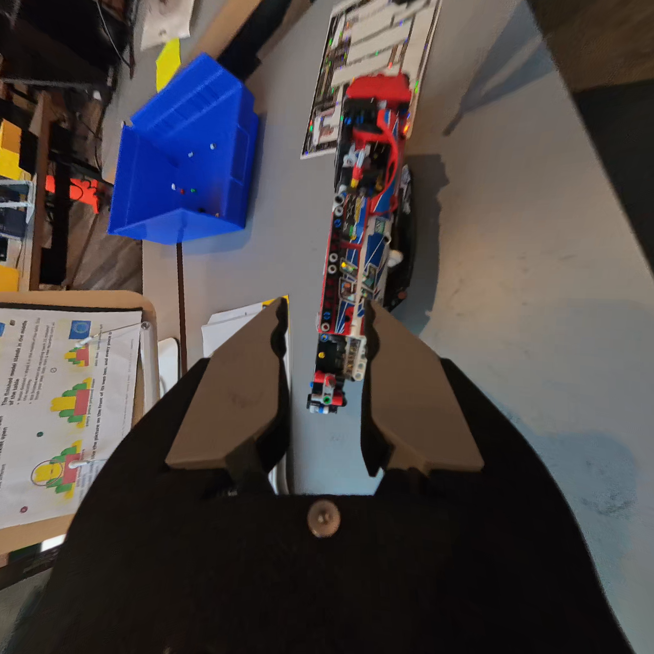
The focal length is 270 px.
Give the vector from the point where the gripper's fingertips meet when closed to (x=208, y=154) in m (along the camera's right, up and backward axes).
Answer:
(-0.228, 0.318, -0.376)

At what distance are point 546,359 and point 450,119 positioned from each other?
0.242 metres

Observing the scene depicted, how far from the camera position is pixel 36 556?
35.6cm

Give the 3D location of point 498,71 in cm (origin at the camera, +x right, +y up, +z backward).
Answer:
(15.5, 23.2, -24.9)

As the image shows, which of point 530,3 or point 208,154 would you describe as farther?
point 530,3

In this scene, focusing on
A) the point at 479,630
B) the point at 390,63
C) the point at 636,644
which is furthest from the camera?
the point at 390,63

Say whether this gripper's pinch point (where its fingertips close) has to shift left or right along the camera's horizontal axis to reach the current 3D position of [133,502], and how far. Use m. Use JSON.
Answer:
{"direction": "left", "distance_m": 0.039}

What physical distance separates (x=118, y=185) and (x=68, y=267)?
4.211m

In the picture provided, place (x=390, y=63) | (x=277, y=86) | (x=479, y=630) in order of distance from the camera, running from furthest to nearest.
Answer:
(x=277, y=86) → (x=390, y=63) → (x=479, y=630)

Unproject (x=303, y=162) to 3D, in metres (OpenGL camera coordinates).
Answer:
(-0.033, 0.229, -0.382)

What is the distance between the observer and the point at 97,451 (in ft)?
1.252

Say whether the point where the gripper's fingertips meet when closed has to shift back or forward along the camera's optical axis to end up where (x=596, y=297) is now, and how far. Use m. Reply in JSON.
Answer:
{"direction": "forward", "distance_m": 0.046}

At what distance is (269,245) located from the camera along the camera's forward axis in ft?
1.335

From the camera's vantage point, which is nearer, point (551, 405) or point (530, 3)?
point (551, 405)

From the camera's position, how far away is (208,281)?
1.608 feet

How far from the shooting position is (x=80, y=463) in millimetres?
363

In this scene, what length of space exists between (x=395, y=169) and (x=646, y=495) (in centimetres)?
27.0

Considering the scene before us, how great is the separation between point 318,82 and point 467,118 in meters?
0.232

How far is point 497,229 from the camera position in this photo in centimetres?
23.9

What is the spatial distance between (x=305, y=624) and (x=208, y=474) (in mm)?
33

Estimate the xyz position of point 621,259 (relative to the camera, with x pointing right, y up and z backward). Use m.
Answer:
(0.207, 0.047, -0.192)

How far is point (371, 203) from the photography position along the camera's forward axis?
0.193 metres

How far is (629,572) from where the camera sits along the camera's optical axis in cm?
17.6

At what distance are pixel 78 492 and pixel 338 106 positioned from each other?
60.6cm

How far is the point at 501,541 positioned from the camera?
48 mm

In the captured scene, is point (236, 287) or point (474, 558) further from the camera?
point (236, 287)

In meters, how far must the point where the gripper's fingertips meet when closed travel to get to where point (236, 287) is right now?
0.328
